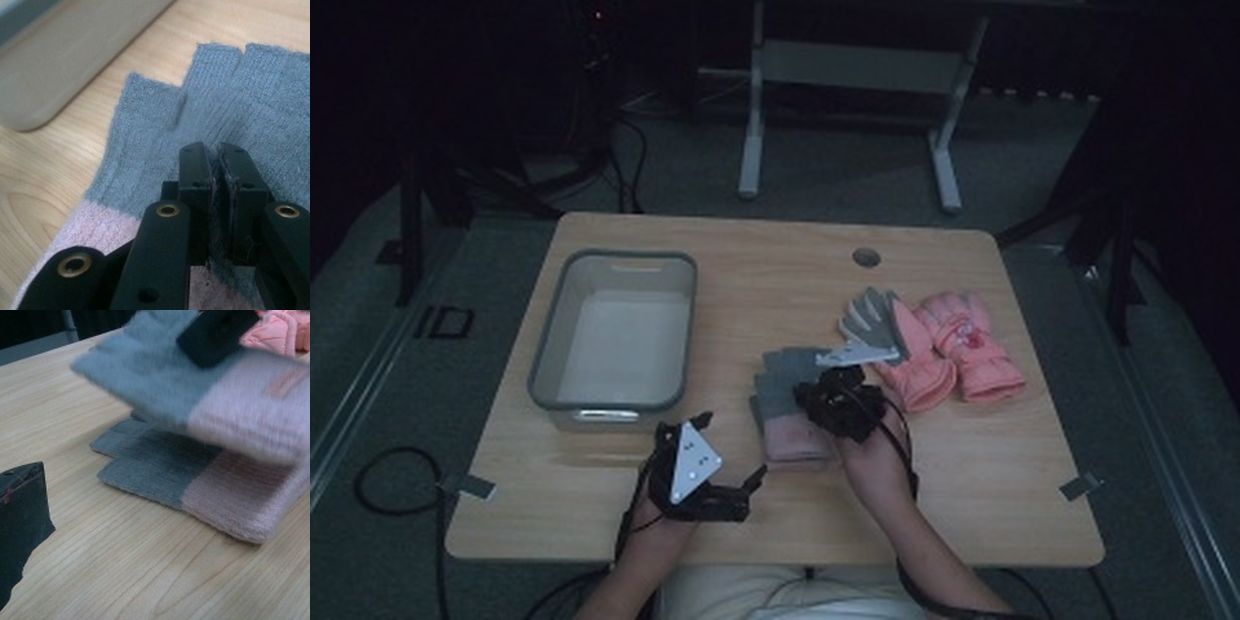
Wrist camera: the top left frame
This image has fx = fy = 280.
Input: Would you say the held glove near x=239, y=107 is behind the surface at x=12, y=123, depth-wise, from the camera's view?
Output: No.
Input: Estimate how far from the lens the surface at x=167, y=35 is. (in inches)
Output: 10.4
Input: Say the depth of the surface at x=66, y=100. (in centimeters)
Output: 23.8
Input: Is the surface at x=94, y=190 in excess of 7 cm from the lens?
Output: Yes.
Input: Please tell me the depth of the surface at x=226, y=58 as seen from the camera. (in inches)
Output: 6.4
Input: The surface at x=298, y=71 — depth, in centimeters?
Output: 13.7
